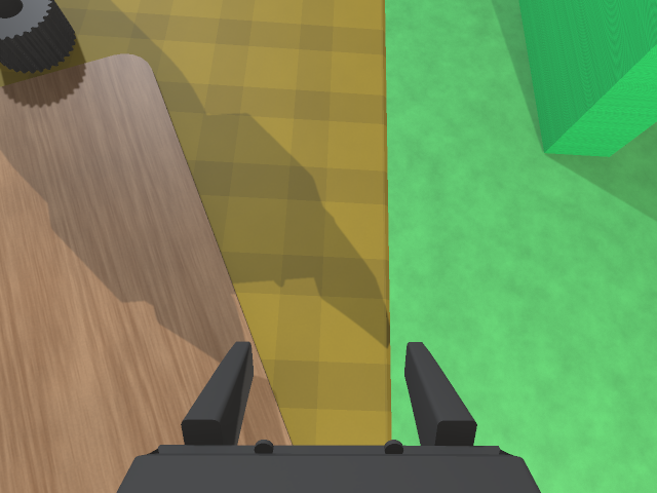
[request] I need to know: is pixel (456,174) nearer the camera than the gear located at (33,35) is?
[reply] No.
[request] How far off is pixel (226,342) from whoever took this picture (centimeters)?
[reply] 15.8 centimeters.
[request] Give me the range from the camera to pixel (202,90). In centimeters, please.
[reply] 20.1 centimeters.
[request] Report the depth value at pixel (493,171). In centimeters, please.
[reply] 94.7 centimeters.
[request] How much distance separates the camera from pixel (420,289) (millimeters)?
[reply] 842 millimeters.
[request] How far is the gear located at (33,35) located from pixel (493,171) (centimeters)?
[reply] 93.6 centimeters.
